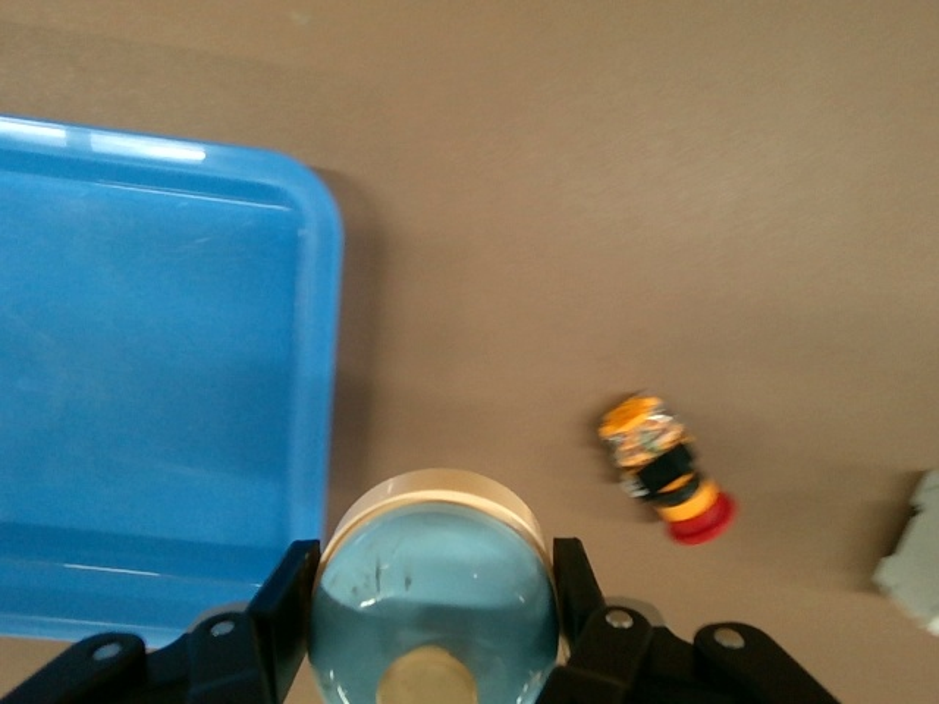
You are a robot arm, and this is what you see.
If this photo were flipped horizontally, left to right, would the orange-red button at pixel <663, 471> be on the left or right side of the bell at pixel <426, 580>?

Left.

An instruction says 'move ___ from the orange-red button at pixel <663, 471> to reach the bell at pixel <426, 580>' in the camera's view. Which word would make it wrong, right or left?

Right.

